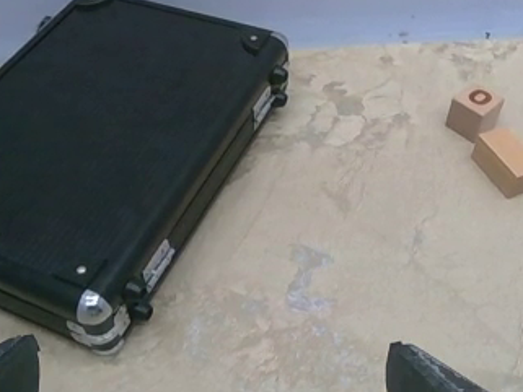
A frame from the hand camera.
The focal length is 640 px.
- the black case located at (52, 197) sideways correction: left: 119 millimetres
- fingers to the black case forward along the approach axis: 229 millimetres
